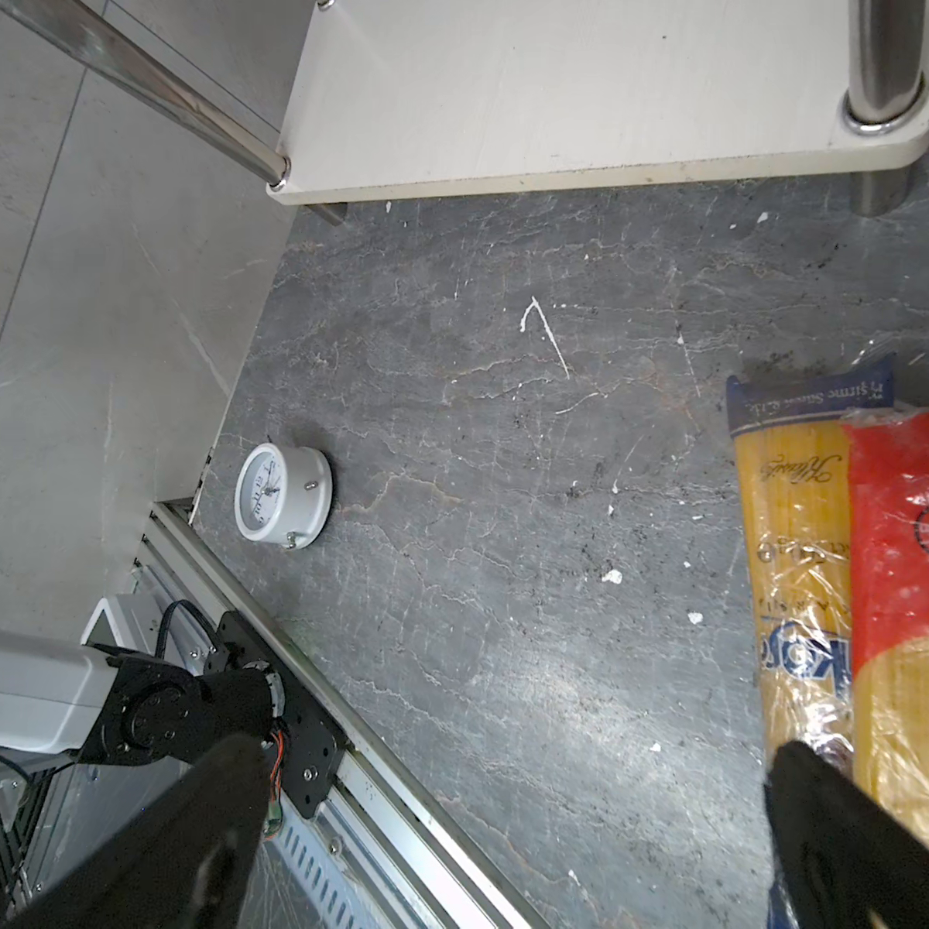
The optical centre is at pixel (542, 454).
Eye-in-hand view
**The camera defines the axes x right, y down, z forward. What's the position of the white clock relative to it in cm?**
(-19.2, 2.2, 42.9)

